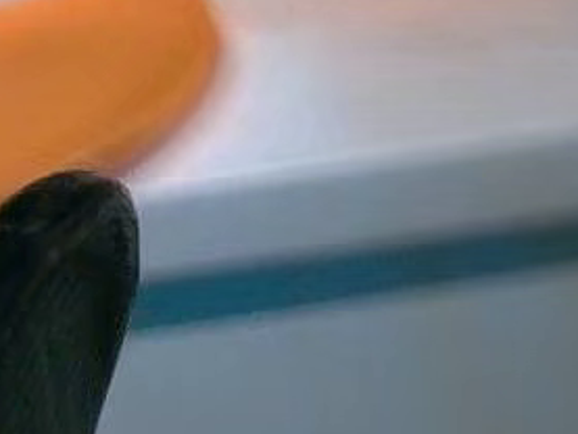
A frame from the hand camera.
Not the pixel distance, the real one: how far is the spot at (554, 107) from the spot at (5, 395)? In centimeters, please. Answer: Straight line: 25.1 centimeters.
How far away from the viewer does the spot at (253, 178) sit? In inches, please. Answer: The camera is 11.2 inches from the spot at (253, 178).
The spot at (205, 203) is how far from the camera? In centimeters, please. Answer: Roughly 28.7 centimeters.
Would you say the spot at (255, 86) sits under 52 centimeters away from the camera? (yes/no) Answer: Yes
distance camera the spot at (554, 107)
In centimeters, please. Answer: About 28.6 centimeters.
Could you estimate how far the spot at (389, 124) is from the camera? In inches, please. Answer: Depth: 11.7 inches.
